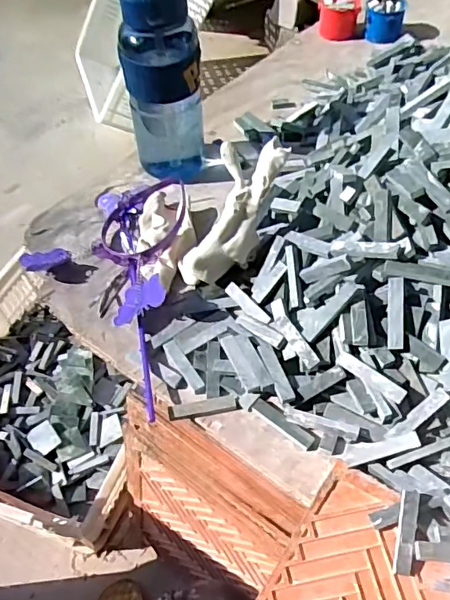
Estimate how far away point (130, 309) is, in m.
0.530
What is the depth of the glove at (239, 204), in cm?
51.7
